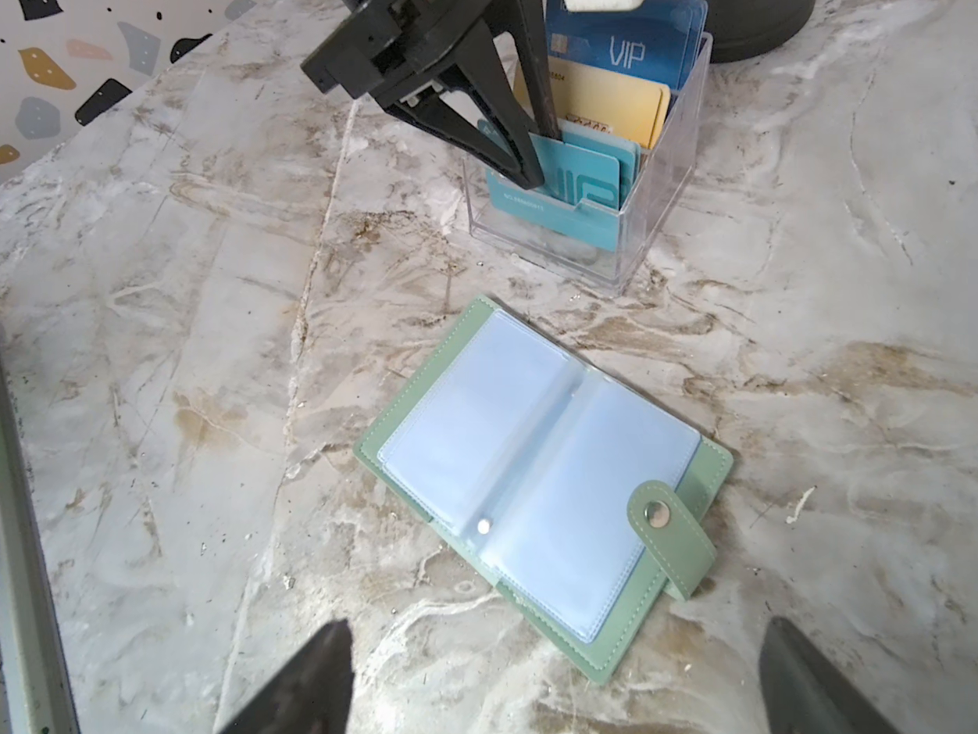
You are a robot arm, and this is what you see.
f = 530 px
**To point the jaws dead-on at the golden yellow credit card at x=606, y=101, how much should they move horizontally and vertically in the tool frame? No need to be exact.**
It's 3cm right and 7cm up in the gripper's frame.

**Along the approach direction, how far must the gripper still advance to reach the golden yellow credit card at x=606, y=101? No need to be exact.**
About 23cm along the axis.

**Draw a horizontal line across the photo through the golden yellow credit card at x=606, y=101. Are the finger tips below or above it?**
In the photo, the finger tips are below the golden yellow credit card at x=606, y=101.

